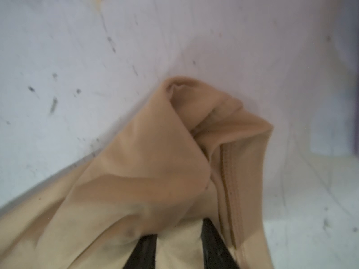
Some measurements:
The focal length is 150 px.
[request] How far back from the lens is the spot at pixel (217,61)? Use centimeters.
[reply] 7.6 centimeters
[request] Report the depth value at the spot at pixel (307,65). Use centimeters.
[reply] 7.3 centimeters
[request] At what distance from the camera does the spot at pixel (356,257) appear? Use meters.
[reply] 0.091 meters
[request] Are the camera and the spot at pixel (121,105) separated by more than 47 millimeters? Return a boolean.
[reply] true
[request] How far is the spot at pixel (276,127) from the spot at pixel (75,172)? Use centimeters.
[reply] 11.8 centimeters
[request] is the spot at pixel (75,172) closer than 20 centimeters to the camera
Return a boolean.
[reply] true
